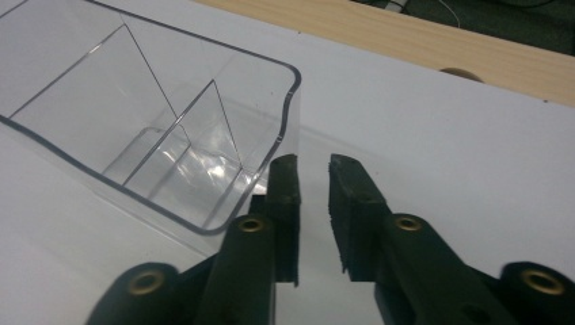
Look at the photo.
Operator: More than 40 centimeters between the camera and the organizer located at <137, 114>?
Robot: No
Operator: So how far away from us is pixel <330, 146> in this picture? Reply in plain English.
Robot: 20.6 centimeters, roughly.
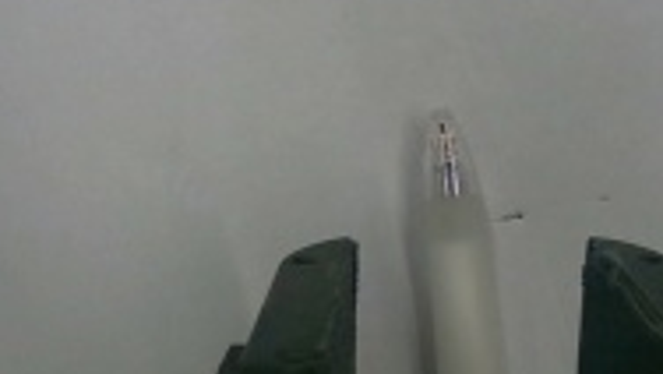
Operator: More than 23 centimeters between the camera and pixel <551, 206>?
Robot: No
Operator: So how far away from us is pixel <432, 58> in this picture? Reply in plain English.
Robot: 14.9 centimeters, roughly.
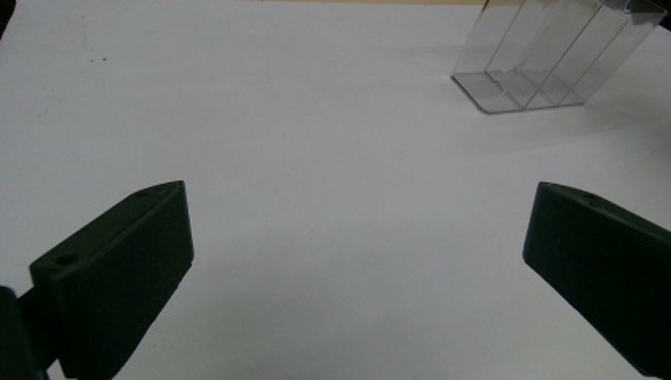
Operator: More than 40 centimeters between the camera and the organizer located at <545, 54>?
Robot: No
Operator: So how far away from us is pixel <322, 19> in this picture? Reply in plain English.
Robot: 35.1 centimeters, roughly.
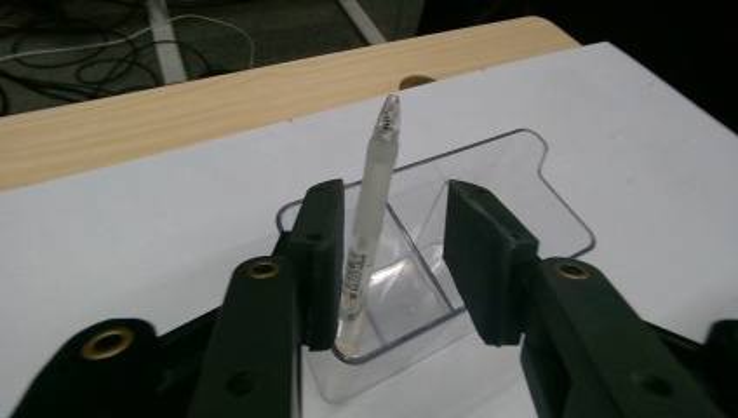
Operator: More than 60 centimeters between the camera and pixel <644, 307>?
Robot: No
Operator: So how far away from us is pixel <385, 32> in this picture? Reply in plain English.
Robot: 154.4 centimeters, roughly.
